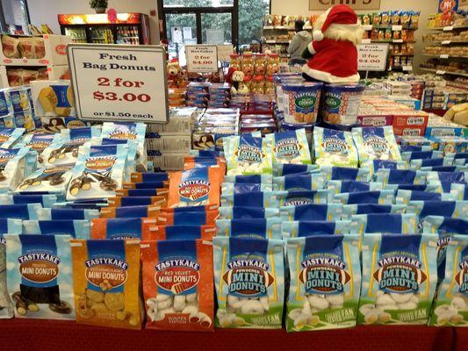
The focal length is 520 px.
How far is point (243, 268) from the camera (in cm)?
117.4
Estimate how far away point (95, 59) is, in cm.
173.3
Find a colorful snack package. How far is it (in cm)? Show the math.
Pixel: (323, 282)
Opposite edges: (317, 329), (329, 235)
Size in pixels = sqrt((329 - 317)^2 + (329 - 235)^2) = 95 px
Physical size: about 21.3 cm
Distance from the camera = focal length * physical size / size in pixels = 520 * 21.3 / 95 = 116.6 cm
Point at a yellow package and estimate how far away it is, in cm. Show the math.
Pixel: (107, 282)
Opposite edges: (100, 239), (116, 327)
Size in pixels = sqrt((116 - 100)^2 + (327 - 239)^2) = 89 px
Physical size: about 20.3 cm
Distance from the camera = focal length * physical size / size in pixels = 520 * 20.3 / 89 = 118.6 cm
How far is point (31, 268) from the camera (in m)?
1.20
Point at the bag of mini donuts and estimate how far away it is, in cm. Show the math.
Pixel: (178, 284)
Opposite edges: (172, 240), (184, 330)
Size in pixels = sqrt((184 - 172)^2 + (330 - 240)^2) = 91 px
Physical size: about 20.5 cm
Distance from the camera = focal length * physical size / size in pixels = 520 * 20.5 / 91 = 117.1 cm
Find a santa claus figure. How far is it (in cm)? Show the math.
Pixel: (334, 46)
Opposite edges: (325, 82), (344, 5)
Size in pixels = sqrt((344 - 325)^2 + (82 - 5)^2) = 79 px
Physical size: about 31.6 cm
Distance from the camera = focal length * physical size / size in pixels = 520 * 31.6 / 79 = 208.0 cm
